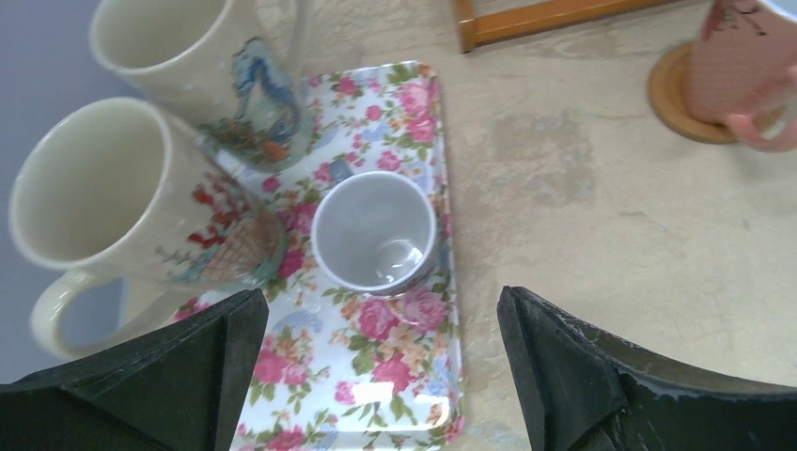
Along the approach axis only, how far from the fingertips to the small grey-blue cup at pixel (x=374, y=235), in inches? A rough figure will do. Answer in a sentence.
Ignoring sideways offset, the small grey-blue cup at pixel (x=374, y=235) is ahead of the fingertips along the gripper's pointing direction by 4 inches.
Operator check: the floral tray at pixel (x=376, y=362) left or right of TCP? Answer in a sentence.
For alignment with the floral tray at pixel (x=376, y=362), the direction of travel is left.
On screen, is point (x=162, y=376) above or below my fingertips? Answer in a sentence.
Point (x=162, y=376) appears below the fingertips in the picture.
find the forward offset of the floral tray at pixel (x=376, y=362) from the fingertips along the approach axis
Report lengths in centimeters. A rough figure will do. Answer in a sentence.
To be level with the floral tray at pixel (x=376, y=362), the gripper must still advance 4 centimeters.
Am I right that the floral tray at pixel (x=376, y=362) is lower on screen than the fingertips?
Yes.
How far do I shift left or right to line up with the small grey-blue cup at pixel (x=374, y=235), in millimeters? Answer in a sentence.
With respect to the gripper tips, the lateral displacement of the small grey-blue cup at pixel (x=374, y=235) is 13 millimeters to the left.
